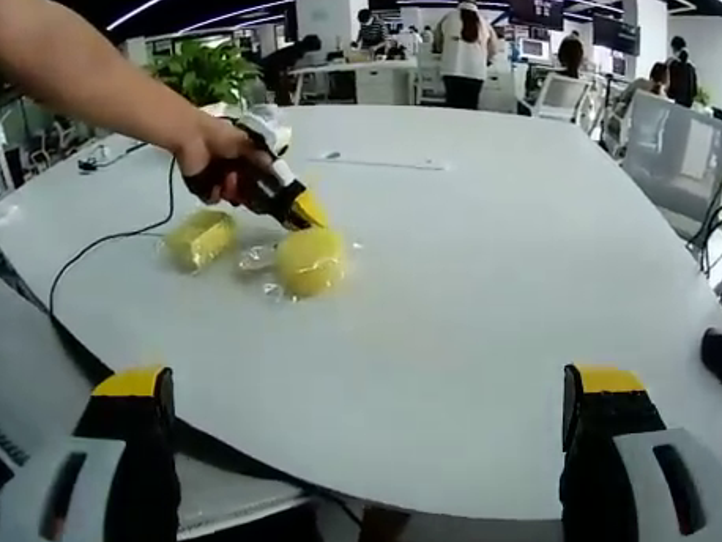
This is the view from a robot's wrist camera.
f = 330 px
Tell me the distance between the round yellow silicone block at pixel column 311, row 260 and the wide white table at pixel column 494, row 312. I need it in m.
0.198 m

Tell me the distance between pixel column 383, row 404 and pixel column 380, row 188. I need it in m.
0.390 m

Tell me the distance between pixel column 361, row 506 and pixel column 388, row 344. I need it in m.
0.148 m

